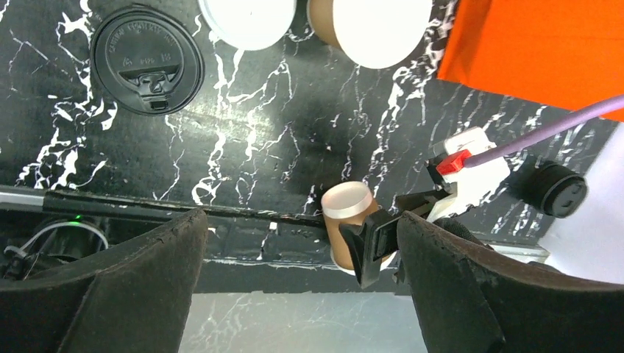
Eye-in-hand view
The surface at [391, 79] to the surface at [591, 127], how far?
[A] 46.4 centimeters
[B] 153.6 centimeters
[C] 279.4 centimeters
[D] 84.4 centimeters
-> [A]
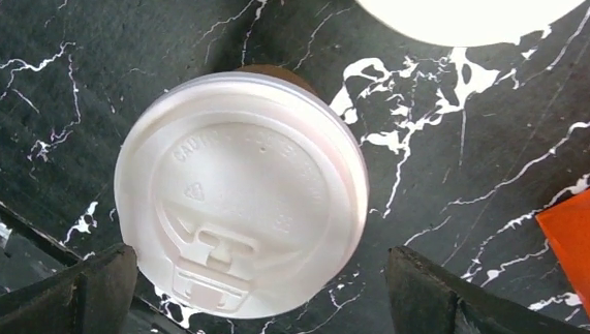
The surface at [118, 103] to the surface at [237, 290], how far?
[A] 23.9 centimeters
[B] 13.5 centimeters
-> [B]
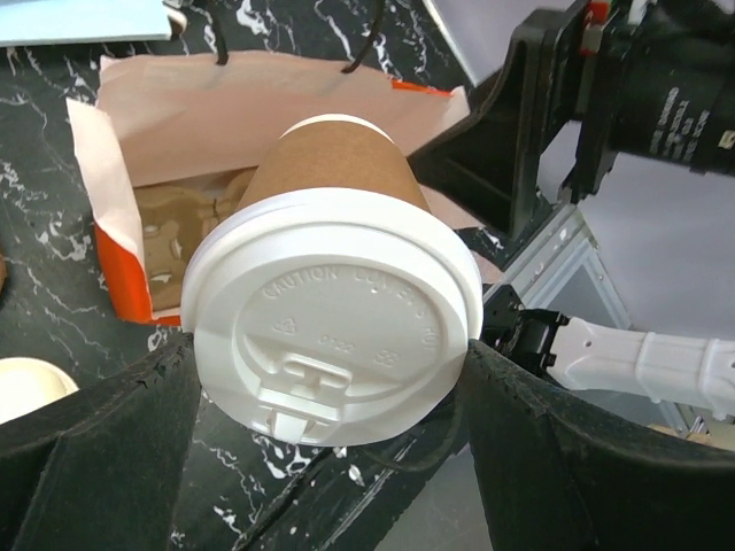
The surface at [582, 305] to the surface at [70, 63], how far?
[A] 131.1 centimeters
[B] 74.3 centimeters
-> [B]
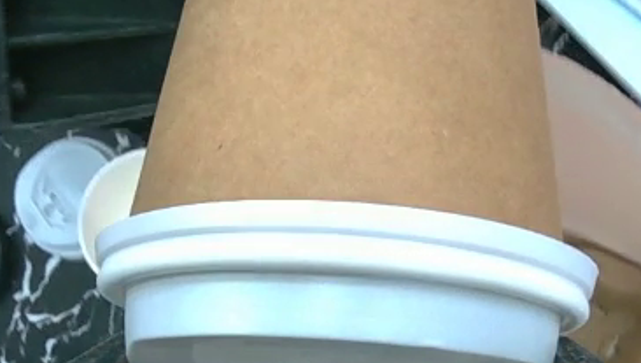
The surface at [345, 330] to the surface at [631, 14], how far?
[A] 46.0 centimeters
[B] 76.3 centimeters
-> [A]
